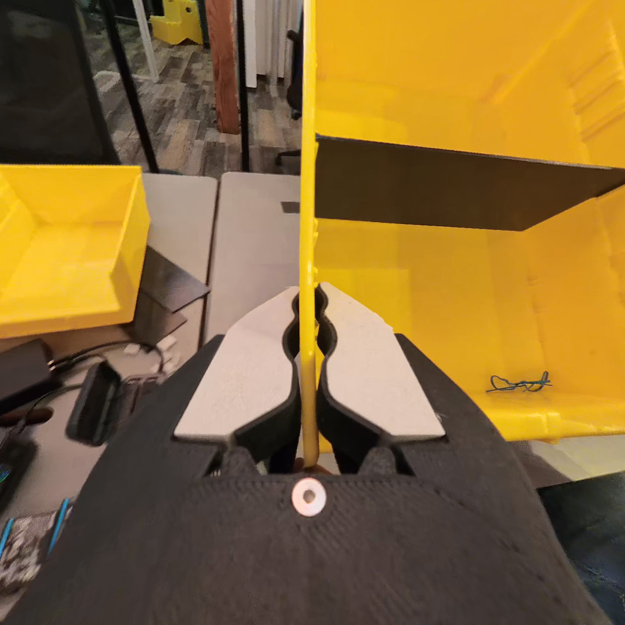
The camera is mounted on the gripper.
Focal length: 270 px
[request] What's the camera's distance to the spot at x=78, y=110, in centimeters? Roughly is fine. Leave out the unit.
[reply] 73
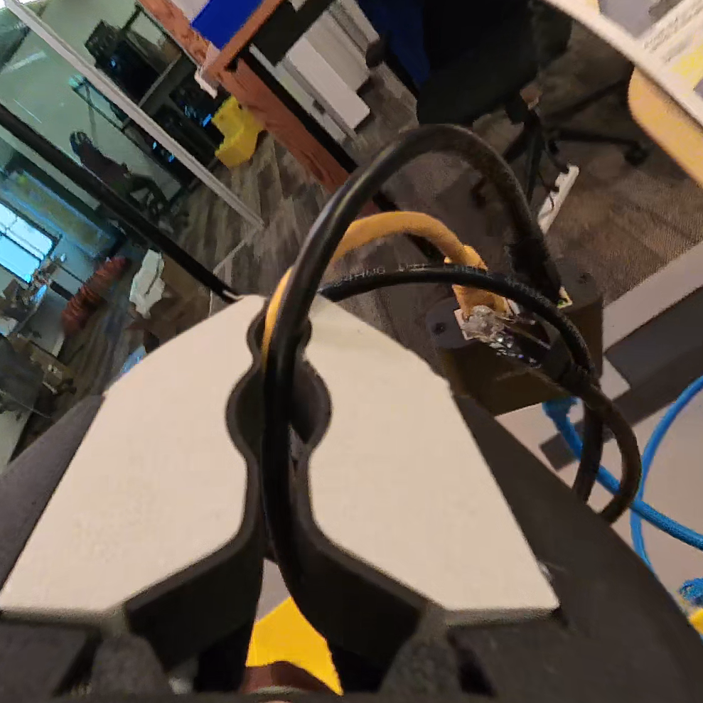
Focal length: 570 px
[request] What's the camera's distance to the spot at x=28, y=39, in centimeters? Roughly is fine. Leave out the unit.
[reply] 407
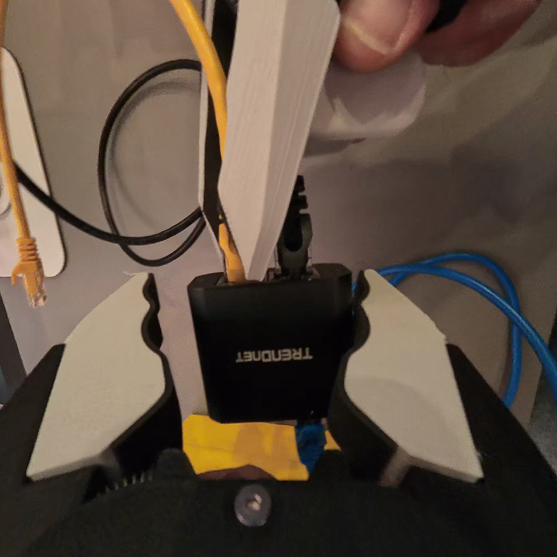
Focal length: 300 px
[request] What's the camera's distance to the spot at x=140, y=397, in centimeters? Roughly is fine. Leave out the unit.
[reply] 7
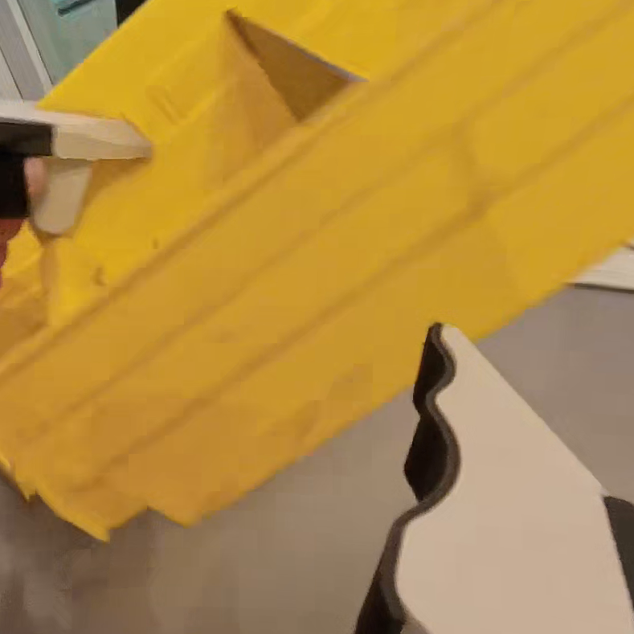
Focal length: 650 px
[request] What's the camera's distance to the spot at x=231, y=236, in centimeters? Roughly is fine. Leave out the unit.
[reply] 16
